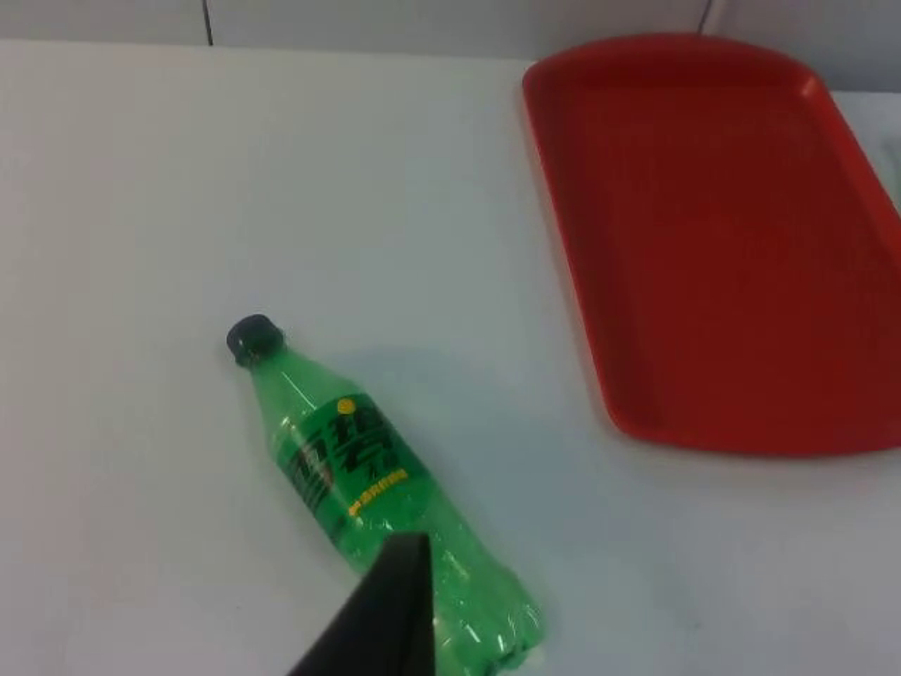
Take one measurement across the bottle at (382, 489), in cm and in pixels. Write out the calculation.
Real span ≈ 5.7 cm
Endpoints: (328, 534), (419, 460)
Span in the image = √((419 − 328)² + (534 − 460)²) = 117 px
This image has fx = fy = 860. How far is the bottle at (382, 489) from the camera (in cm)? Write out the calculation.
Distance from the camera = focal length × real span ÷ span in the image = 860 × 5.7 ÷ 117 = 41.9 cm
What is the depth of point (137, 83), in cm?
63.9
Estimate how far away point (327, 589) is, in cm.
44.2
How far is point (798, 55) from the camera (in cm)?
71.8
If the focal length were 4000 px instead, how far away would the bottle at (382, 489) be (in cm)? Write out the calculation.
Distance from the camera = focal length × real span ÷ span in the image = 4000 × 5.7 ÷ 117 = 194.9 cm
